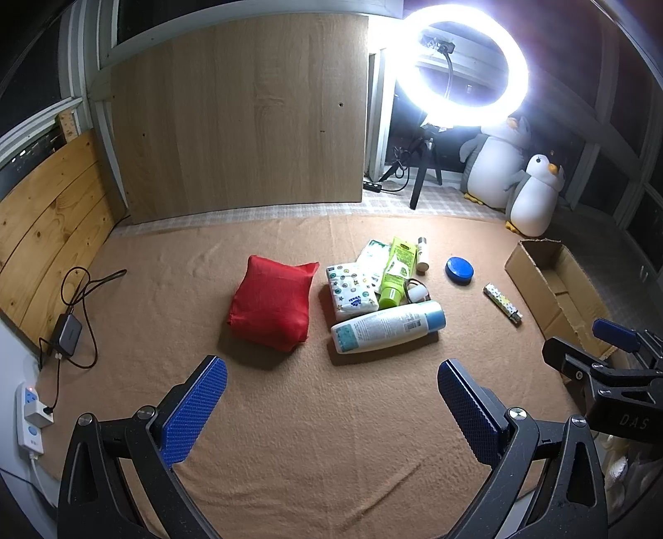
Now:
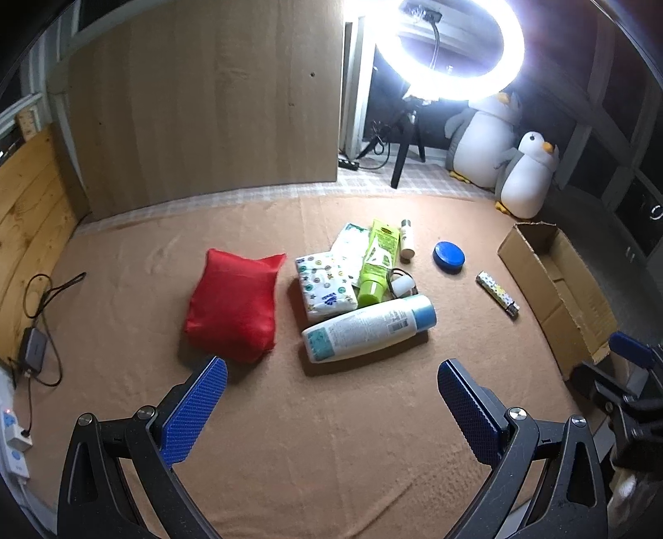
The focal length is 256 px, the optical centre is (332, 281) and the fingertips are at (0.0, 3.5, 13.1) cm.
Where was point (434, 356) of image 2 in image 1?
[443, 355]
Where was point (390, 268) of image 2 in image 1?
[407, 279]
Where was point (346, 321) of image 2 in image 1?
[368, 320]
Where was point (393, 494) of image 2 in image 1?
[403, 472]
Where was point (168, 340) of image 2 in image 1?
[210, 332]
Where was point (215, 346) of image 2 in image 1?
[256, 336]
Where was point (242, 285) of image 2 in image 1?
[282, 286]
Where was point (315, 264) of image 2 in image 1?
[343, 272]
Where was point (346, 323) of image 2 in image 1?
[369, 321]
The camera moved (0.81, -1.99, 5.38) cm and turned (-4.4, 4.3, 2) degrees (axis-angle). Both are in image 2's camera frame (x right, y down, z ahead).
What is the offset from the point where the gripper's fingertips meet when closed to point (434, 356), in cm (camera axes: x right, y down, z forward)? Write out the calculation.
In image 1: (443, 355)
Lens distortion: large, but it has little effect on this depth
Without the rotation = (443, 355) rotated by (4.4, -4.3, -2) degrees = (421, 329)
Parallax in y = 329 - 356 = -27 px
Pixels from centre = 329 - 281 = 48 px
Depth = (focal length · move down - pixels from centre · move ahead) / parallax = (256 · (-1.99) - 48 · 5.38) / (-27) = (-509.44 - 258.24) / (-27) = -767.68 / (-27) = 28.4 cm
Right of the camera ≈ 12.4 cm
Down from the camera ≈ 9.1 cm
Offset = (right, down, depth) - fingertips = (12.4, 9.1, 28.4) - (0.0, 3.5, 13.1) = (12.4, 5.6, 15.3) cm
Between the fingers? no
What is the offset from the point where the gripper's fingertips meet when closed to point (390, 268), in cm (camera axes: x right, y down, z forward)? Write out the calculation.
In image 1: (407, 279)
Lens distortion: small
Without the rotation = (407, 279) rotated by (4.4, -4.3, -2) degrees = (386, 257)
Parallax in y = 257 - 268 = -11 px
Pixels from centre = 257 - 281 = -24 px
Depth = (focal length · move down - pixels from centre · move ahead) / parallax = (256 · (-1.99) - (-24) · 5.38) / (-11) = (-509.44 - (-129.12)) / (-11) = -380.32 / (-11) = 34.6 cm
Right of the camera ≈ 8.0 cm
Down from the camera ≈ -1.8 cm
Offset = (right, down, depth) - fingertips = (8.0, -1.8, 34.6) - (0.0, 3.5, 13.1) = (8.0, -5.3, 21.5) cm
Between the fingers? no
